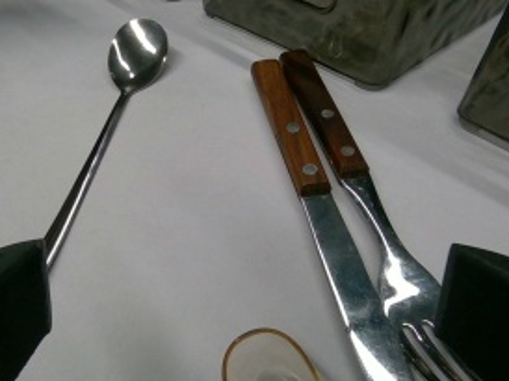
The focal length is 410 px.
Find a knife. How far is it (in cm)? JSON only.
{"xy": [368, 329], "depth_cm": 12.8}
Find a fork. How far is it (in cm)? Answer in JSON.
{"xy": [409, 290], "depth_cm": 13.5}
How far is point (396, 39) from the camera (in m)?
0.19
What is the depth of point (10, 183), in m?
0.19
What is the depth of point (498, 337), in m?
0.07
